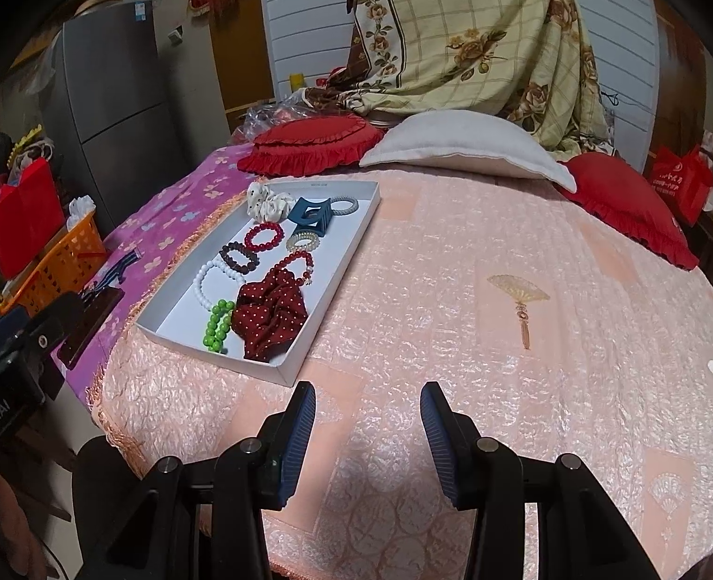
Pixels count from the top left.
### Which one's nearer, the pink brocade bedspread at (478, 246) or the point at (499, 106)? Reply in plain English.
Between the pink brocade bedspread at (478, 246) and the point at (499, 106), the one that comes first in depth is the pink brocade bedspread at (478, 246).

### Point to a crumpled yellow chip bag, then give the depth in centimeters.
I can't tell, because I don't see any crumpled yellow chip bag.

